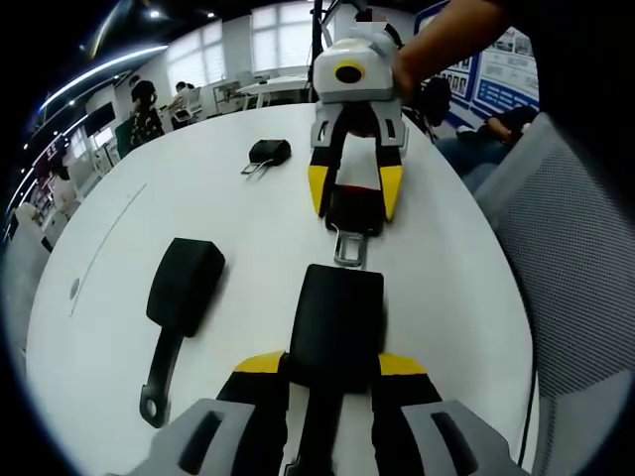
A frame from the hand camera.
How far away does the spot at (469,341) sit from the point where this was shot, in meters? 0.122
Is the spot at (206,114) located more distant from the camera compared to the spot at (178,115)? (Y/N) Y
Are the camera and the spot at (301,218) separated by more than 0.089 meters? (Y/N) Y
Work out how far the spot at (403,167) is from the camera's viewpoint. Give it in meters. 0.268
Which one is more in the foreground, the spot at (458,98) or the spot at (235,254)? spot at (235,254)
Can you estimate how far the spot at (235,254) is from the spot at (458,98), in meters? 2.634
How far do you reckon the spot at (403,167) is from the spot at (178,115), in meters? 3.760
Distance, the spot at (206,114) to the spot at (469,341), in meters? 4.551
